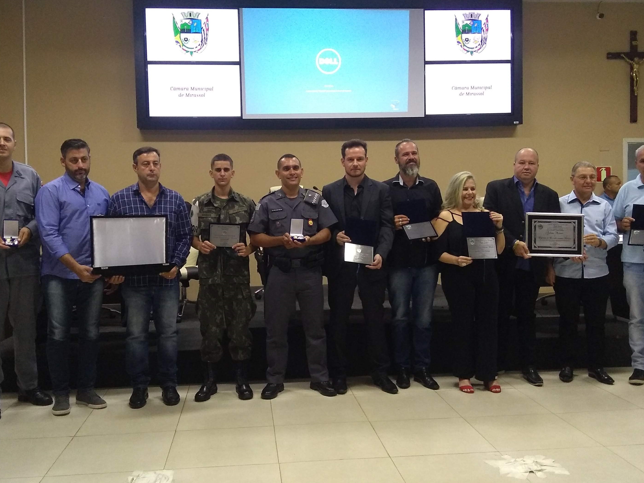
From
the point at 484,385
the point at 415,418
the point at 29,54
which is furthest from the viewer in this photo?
the point at 29,54

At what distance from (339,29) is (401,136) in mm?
1314

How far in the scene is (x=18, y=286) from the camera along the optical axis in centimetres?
296

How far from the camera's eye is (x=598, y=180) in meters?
5.77

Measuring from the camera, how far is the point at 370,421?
282 centimetres

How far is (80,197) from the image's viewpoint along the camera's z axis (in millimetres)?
3026

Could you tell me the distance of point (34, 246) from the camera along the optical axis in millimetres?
3041

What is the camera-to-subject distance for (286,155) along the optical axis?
10.5 ft

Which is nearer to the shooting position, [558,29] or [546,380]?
[546,380]

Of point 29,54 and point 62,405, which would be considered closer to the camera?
point 62,405

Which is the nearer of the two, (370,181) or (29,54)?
(370,181)

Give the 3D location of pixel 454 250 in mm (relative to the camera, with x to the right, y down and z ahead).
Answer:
(868, 61, 3262)

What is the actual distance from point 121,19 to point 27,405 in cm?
395

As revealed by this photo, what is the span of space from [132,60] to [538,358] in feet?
15.7

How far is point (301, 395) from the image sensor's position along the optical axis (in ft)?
10.7

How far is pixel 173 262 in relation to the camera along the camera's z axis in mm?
3093

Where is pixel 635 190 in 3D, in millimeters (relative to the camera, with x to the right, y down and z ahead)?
(2202, -358, 3530)

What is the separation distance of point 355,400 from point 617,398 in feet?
5.44

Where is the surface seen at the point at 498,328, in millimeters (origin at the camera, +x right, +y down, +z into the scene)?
(1243, 616, 3519)

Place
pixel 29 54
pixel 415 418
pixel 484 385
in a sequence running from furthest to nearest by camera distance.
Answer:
pixel 29 54 > pixel 484 385 > pixel 415 418

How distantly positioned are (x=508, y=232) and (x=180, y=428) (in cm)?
243

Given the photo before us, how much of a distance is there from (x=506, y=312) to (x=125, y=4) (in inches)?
188

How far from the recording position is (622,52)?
573 cm
